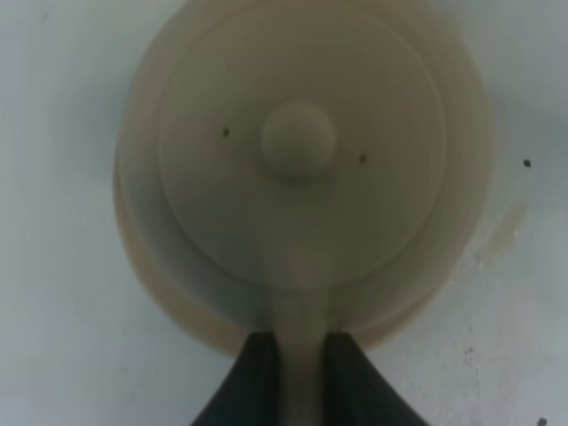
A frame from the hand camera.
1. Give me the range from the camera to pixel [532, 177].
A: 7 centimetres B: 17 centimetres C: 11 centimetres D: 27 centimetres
B
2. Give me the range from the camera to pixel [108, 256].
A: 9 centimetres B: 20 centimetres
B
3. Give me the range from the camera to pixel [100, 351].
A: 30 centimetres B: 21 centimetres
B
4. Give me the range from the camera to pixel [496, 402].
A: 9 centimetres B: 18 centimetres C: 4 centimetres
B
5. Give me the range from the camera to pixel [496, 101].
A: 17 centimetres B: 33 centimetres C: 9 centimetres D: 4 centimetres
A
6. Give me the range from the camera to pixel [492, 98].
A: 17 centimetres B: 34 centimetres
A
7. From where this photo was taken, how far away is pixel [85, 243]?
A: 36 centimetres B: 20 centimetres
B
